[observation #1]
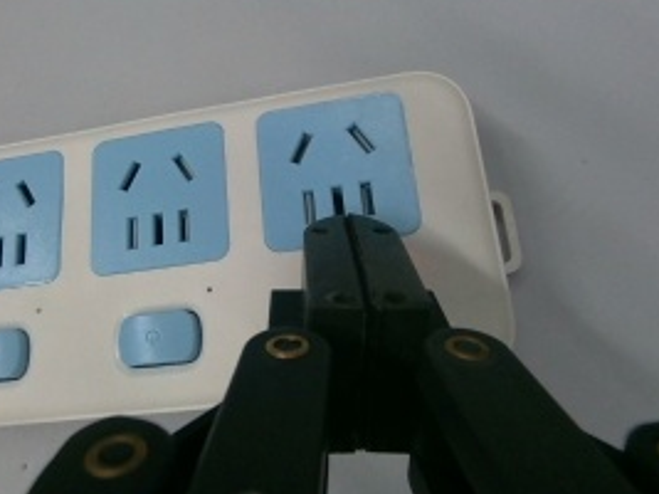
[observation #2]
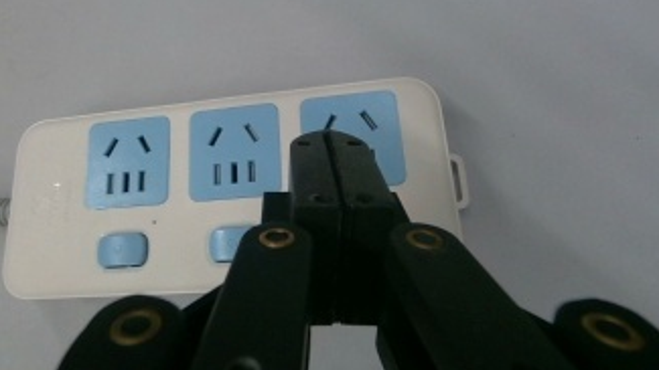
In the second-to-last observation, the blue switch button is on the left.
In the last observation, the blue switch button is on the left.
